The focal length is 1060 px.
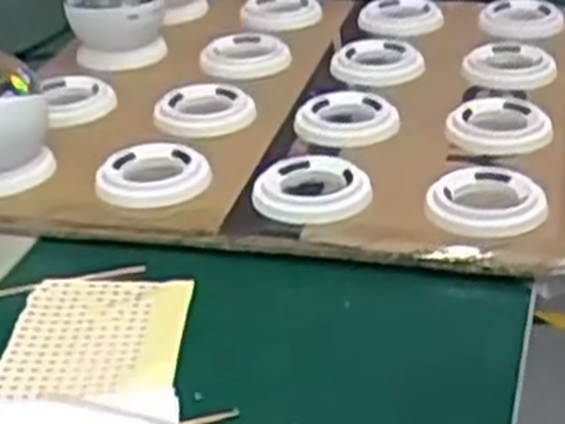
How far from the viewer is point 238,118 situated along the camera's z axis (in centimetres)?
79.7

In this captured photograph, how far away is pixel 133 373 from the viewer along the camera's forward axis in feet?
1.745

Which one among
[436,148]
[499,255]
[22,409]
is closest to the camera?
[22,409]

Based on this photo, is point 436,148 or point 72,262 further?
point 436,148

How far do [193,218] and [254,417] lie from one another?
0.684 ft

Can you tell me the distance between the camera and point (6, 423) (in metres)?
0.502

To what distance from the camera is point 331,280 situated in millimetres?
608

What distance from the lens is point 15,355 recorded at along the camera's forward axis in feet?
1.817

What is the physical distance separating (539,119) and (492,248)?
168 mm

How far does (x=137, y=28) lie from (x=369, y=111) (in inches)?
10.26

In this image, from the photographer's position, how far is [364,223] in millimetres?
642

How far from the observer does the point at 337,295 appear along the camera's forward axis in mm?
591

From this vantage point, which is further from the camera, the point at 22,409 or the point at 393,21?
the point at 393,21

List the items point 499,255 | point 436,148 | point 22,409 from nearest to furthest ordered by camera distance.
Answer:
point 22,409 < point 499,255 < point 436,148

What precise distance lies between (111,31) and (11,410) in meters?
0.479

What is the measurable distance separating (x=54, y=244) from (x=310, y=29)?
1.305ft

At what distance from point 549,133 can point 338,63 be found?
223 mm

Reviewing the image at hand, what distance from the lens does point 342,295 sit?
0.592 metres

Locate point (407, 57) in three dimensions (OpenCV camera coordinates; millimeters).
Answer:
(103, -127, 877)

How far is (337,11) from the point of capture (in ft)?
3.331

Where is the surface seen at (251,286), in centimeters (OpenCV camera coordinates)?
(-1.8, 4.2, 60.5)

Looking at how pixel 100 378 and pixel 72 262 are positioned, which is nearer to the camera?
pixel 100 378

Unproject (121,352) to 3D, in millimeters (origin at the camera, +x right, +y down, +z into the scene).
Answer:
(-83, 73, 550)
